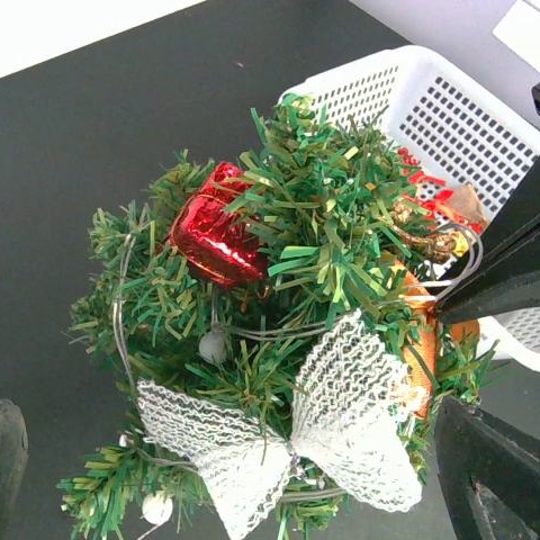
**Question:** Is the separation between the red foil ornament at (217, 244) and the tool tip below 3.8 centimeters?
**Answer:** no

